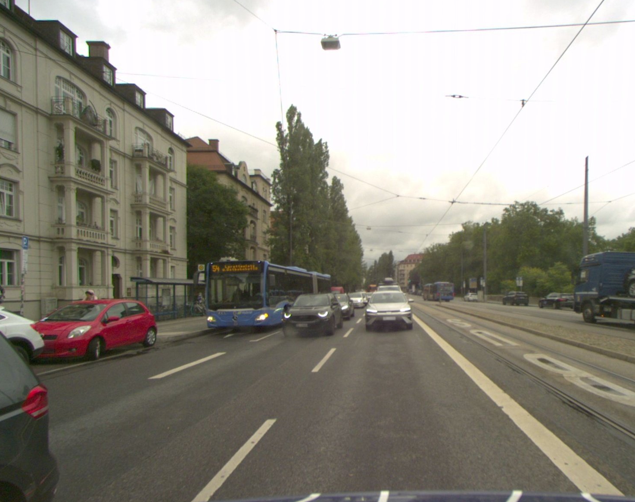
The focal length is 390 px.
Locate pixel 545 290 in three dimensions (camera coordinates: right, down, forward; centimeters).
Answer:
(2674, 447, 4172)

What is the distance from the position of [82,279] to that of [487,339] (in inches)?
1113

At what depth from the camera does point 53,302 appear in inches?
1042

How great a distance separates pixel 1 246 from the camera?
24.4 meters

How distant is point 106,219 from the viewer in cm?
3036

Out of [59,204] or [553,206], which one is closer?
[59,204]

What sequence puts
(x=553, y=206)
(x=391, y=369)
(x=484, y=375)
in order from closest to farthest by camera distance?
(x=484, y=375) → (x=391, y=369) → (x=553, y=206)

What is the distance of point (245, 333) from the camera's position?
17444 mm

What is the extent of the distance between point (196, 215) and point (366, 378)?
45723 millimetres

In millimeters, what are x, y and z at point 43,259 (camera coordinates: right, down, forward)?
(-15800, 738, 26626)

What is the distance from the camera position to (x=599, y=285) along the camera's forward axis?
14606 millimetres

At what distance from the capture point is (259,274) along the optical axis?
1615 centimetres

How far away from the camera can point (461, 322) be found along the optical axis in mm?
17168

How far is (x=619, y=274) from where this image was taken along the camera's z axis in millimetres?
13707

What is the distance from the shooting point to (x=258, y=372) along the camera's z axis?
8505mm

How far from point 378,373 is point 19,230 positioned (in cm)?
2519

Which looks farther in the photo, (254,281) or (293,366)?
(254,281)

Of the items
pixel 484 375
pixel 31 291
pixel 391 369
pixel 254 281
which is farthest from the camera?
pixel 31 291

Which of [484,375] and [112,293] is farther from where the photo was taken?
[112,293]

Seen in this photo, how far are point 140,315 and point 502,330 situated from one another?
12.4m

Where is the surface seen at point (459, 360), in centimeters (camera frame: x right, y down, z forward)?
(321, 245, 817)

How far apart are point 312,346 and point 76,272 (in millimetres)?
21108

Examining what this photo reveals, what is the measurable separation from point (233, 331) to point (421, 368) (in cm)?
977
